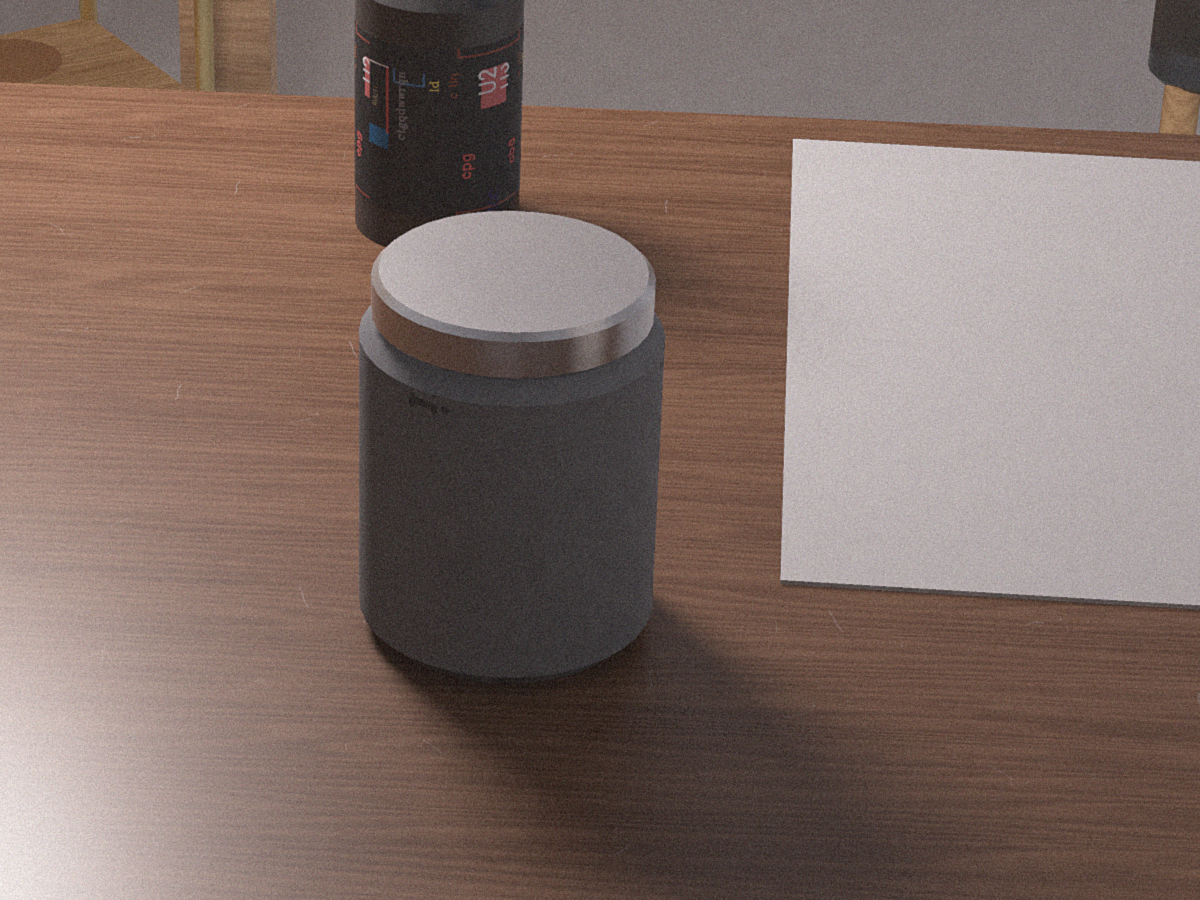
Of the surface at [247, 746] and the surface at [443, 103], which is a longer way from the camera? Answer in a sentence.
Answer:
Of the surface at [247, 746] and the surface at [443, 103], the one farther from the camera is the surface at [443, 103].
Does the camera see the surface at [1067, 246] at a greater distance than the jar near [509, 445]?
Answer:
yes
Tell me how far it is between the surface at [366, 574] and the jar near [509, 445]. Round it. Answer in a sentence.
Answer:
The surface at [366, 574] and the jar near [509, 445] sit about 8 cm from each other.
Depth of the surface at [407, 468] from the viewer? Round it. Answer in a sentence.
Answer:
The surface at [407, 468] is at a depth of 97 cm.
